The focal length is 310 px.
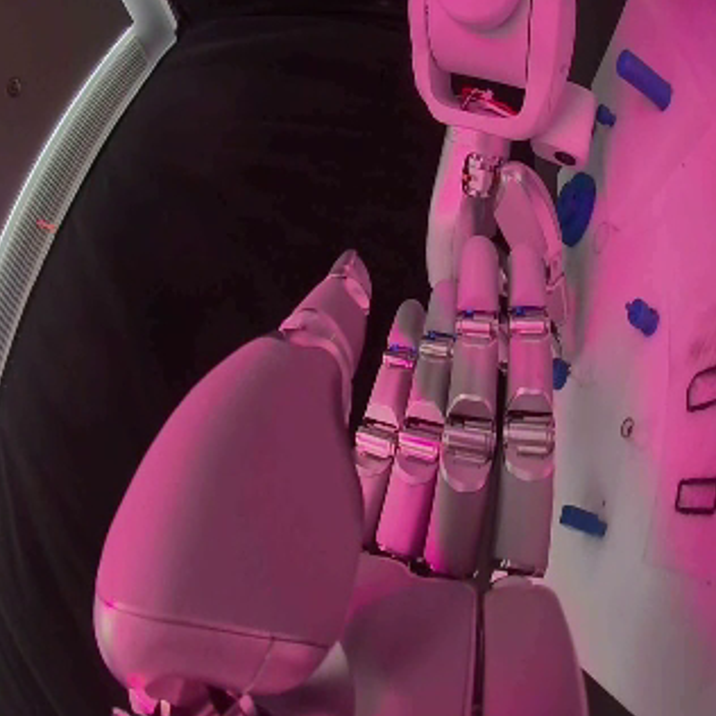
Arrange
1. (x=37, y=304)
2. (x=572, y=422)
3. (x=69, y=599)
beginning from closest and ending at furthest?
(x=572, y=422) < (x=69, y=599) < (x=37, y=304)

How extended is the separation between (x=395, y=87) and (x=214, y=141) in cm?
52.8

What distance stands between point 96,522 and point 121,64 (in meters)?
1.344

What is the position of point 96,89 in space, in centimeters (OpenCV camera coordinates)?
(-95.4, -85.2, 73.1)

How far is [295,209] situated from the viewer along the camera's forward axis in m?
0.693

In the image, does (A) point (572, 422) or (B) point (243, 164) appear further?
(B) point (243, 164)

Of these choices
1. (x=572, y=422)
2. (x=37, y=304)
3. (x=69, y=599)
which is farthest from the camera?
(x=37, y=304)

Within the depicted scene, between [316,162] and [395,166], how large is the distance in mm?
195

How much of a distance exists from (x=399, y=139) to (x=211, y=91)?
632 millimetres

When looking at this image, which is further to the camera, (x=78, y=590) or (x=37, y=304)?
(x=37, y=304)

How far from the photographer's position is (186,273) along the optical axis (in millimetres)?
680

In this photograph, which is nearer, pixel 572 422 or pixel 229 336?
pixel 572 422

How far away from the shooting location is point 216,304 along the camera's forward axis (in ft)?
2.175

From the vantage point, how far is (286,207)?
695 mm

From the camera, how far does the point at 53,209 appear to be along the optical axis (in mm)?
713

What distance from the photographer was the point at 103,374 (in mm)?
647

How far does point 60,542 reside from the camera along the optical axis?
0.558 m

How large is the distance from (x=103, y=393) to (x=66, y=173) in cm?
73.4

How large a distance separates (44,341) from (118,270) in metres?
0.381

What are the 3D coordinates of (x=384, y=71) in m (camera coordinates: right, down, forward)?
(0.096, -0.661, 0.758)

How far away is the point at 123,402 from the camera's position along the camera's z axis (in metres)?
0.633

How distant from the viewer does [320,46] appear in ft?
2.621

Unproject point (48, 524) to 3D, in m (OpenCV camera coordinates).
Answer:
(-0.916, 0.403, 0.567)
